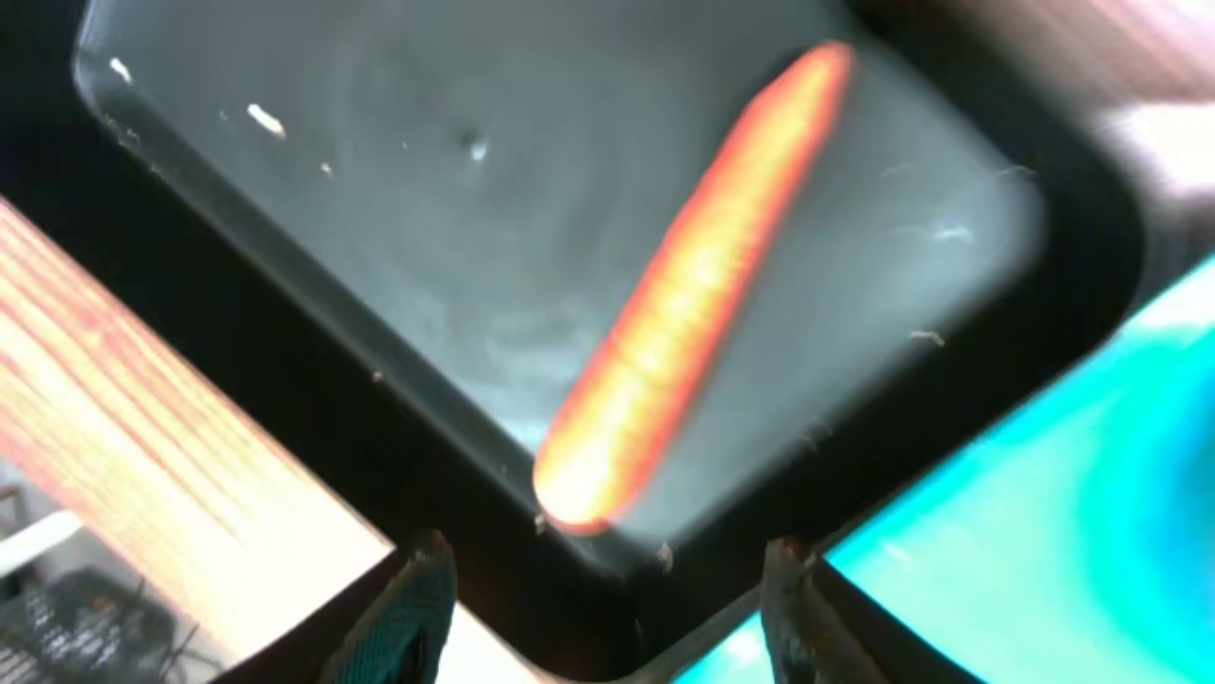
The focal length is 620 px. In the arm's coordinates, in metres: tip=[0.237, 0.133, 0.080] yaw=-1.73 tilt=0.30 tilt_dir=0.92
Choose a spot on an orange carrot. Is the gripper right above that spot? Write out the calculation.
Orange carrot: at (614, 428)
Spot straight below the gripper: (685, 378)
Gap right in the image ≈ -0.018 m
Gap up in the image ≈ -0.014 m
Image right, in the arm's axes = (cos(yaw), sin(yaw)) = (cos(-1.73), sin(-1.73)) = (-0.159, -0.987)
Image up, in the arm's axes = (-sin(yaw), cos(yaw)) = (0.987, -0.159)
Move = gap right * image right + gap up * image up = -0.018 * (-0.159, -0.987) + (-0.014) * (0.987, -0.159) = (-0.011, 0.020) m
Target = tip + move = (0.237, 0.133) + (-0.011, 0.020) = (0.226, 0.153) m
Length of the move = sqrt((-0.011)^2 + 0.020^2) = 0.023 m
Lined up (within 0.02 m)? 0.023 >= 0.02, so no
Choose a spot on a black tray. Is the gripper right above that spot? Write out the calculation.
Black tray: at (579, 599)
Spot straight below the gripper: (685, 378)
Gap right in the image ≈ -0.031 m
Gap up in the image ≈ -0.080 m
Image right, in the arm's axes = (cos(yaw), sin(yaw)) = (cos(-1.73), sin(-1.73)) = (-0.159, -0.987)
Image up, in the arm's axes = (-sin(yaw), cos(yaw)) = (0.987, -0.159)
Move = gap right * image right + gap up * image up = -0.031 * (-0.159, -0.987) + (-0.080) * (0.987, -0.159) = (-0.074, 0.043) m
Target = tip + move = (0.237, 0.133) + (-0.074, 0.043) = (0.163, 0.176) m
Length of the move = sqrt((-0.074)^2 + 0.043^2) = 0.086 m
Lined up (within 0.02 m)? 0.086 >= 0.02, so no
